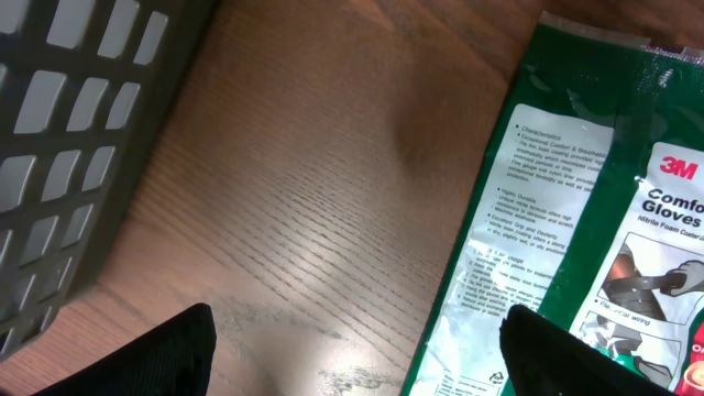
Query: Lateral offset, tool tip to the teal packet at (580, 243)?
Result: Right by 0.120 meters
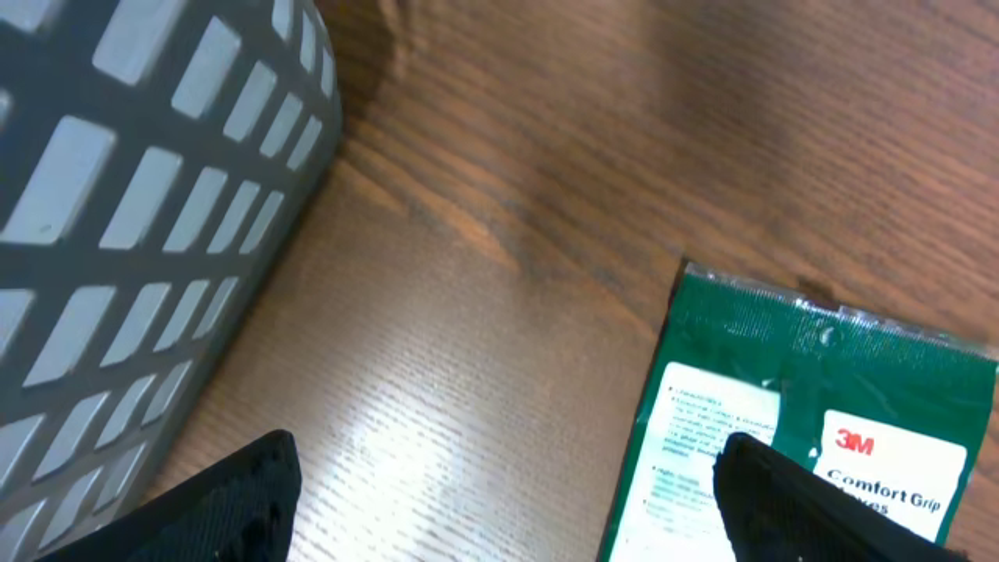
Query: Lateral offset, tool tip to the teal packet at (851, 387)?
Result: Right by 0.150 meters
